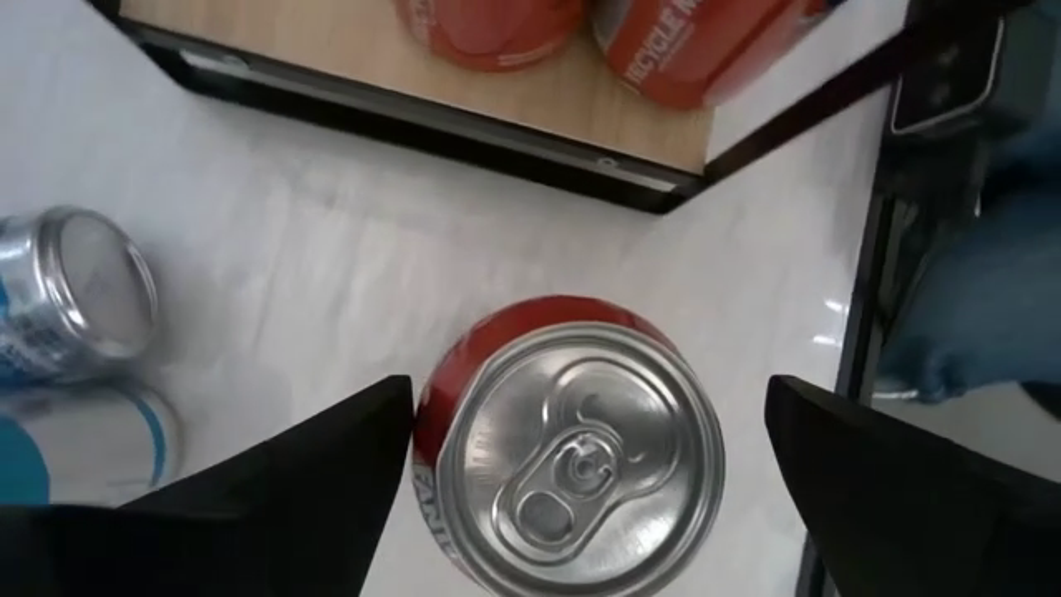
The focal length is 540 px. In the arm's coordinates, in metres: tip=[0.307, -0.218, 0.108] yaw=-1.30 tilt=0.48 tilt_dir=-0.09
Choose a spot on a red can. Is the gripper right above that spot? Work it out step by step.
Red can: at (572, 448)
Spot straight below the gripper: (584, 397)
Error right in the image ≈ -0.005 m
Error up in the image ≈ -0.008 m
Image right, in the arm's axes = (cos(yaw), sin(yaw)) = (cos(-1.30), sin(-1.30)) = (0.267, -0.964)
Image up, in the arm's axes = (-sin(yaw), cos(yaw)) = (0.964, 0.267)
Move = error right × image right + error up × image up = -0.005 × (0.267, -0.964) + (-0.008) × (0.964, 0.267) = (-0.009, 0.003) m
Target = tip + move = (0.307, -0.218) + (-0.009, 0.003) = (0.298, -0.215) m
Length of the move = √((-0.009)² + 0.003²) = 0.009 m
Lined up (within 0.02 m)? 0.009 < 0.02, so yes
